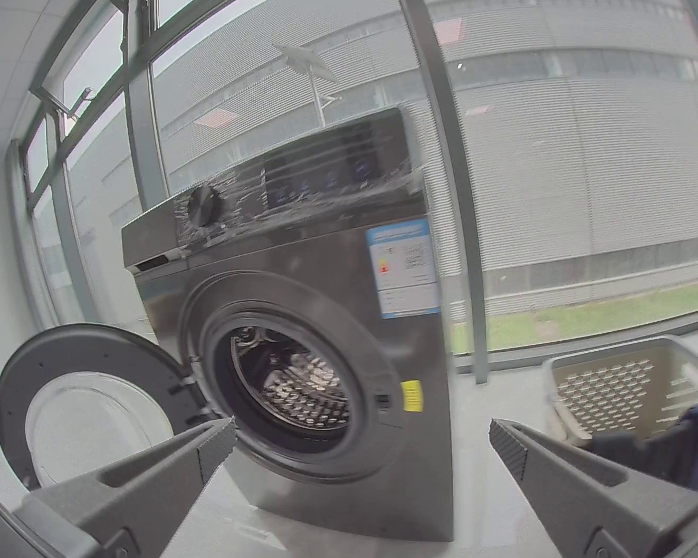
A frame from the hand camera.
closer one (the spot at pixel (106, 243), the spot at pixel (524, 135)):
the spot at pixel (524, 135)
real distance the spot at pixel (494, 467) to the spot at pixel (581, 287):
80.0 centimeters
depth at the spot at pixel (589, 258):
87.4 centimeters
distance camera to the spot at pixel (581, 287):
91.4 centimeters
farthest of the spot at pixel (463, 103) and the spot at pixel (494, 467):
the spot at pixel (463, 103)
